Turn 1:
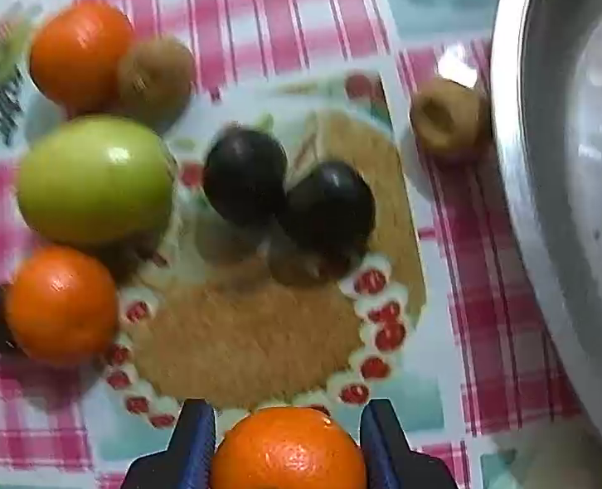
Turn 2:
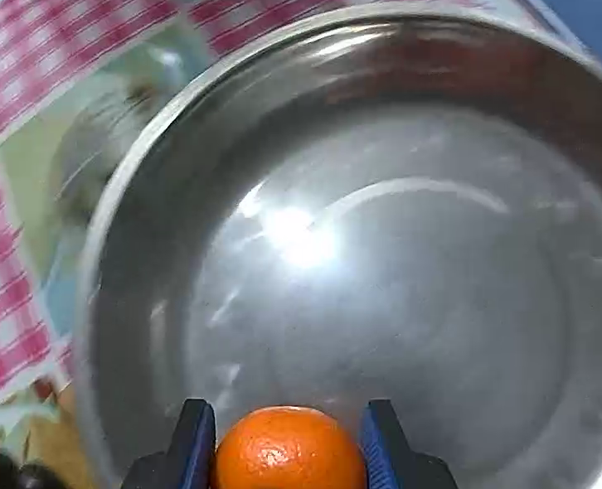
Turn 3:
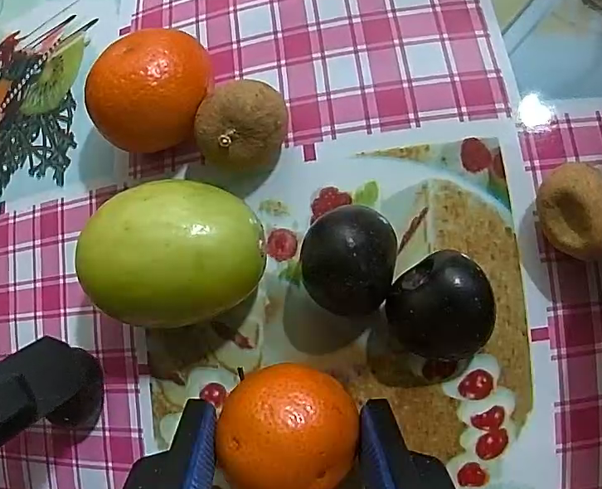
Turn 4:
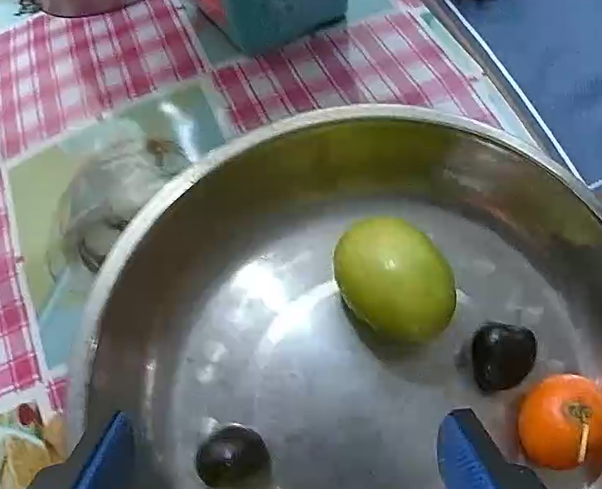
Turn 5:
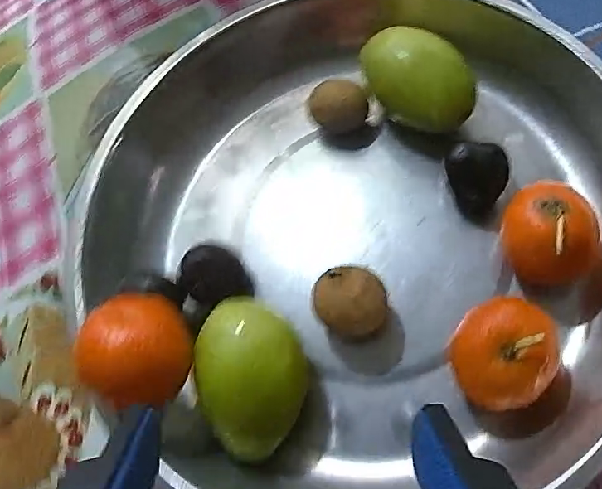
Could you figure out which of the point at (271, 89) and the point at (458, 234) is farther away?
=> the point at (271, 89)
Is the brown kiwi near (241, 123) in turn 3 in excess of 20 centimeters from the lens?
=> no
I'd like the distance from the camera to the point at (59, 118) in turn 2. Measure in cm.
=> 22.8 centimeters
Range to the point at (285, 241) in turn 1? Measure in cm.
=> 15.6 centimeters
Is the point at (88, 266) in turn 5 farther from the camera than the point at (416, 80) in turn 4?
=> no
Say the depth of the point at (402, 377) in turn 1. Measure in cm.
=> 14.3 centimeters
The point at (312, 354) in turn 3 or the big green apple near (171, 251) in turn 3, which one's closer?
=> the big green apple near (171, 251) in turn 3
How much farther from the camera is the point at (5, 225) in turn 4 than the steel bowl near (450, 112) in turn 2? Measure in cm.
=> 3.2 centimeters
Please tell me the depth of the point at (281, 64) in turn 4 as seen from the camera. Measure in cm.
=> 25.5 centimeters
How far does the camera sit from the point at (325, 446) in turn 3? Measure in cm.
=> 10.8 centimeters
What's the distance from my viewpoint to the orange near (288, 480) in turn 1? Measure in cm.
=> 9.3 centimeters
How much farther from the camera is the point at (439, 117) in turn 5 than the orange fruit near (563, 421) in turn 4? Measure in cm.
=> 3.1 centimeters
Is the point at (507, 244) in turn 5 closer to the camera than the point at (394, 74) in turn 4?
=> yes
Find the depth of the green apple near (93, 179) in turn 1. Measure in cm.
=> 13.4 centimeters
